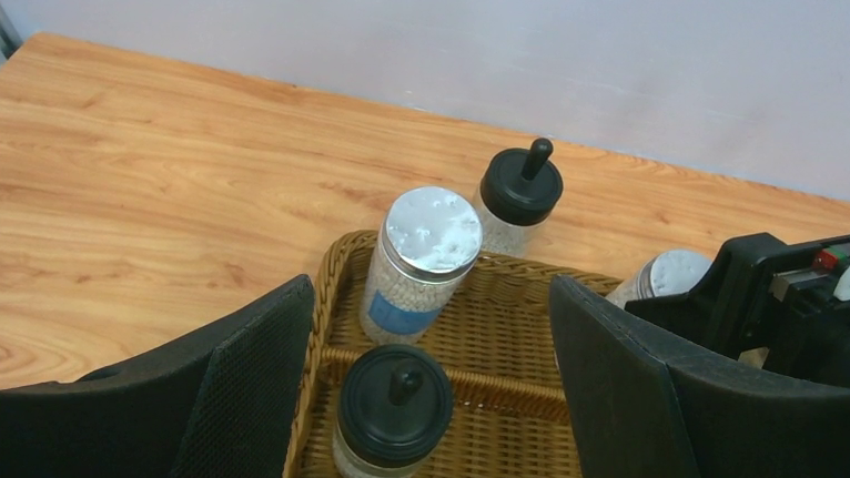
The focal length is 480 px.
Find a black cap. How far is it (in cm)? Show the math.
Position in the image: (519, 186)
Opposite edges: (483, 199), (560, 173)
Apparent size = √((560 − 483)² + (199 − 173)²) = 81 px
Actual size ≈ 6.5 cm
Depth = focal length × actual size ÷ apparent size = 480 × 6.5 ÷ 81 = 38.5 cm
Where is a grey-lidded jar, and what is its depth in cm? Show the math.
Position in the image: (425, 253)
Opposite edges: (375, 247), (455, 288)
Apparent size = √((455 − 375)² + (288 − 247)²) = 90 px
Actual size ≈ 5.2 cm
Depth = focal length × actual size ÷ apparent size = 480 × 5.2 ÷ 90 = 27.7 cm
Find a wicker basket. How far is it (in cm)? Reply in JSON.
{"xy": [507, 444], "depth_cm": 36.1}
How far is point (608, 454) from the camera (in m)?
0.101
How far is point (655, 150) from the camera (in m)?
0.571
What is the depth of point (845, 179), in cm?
58.0
